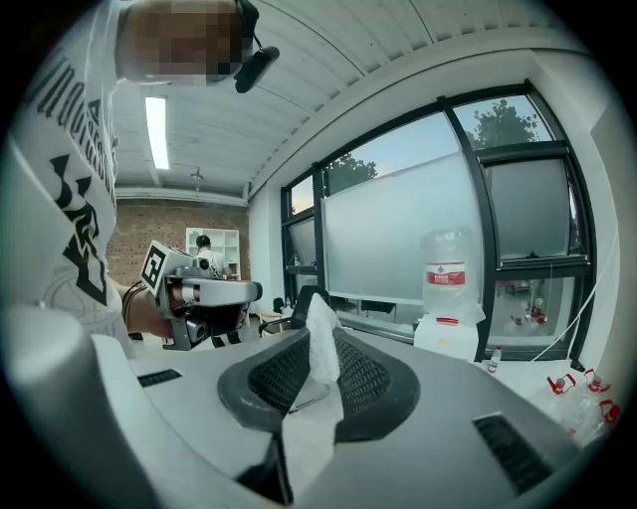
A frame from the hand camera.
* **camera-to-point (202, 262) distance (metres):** 0.22
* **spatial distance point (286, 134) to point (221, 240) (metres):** 2.23
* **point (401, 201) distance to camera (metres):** 1.25
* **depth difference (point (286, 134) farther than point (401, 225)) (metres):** 0.44
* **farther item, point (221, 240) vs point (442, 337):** point (221, 240)
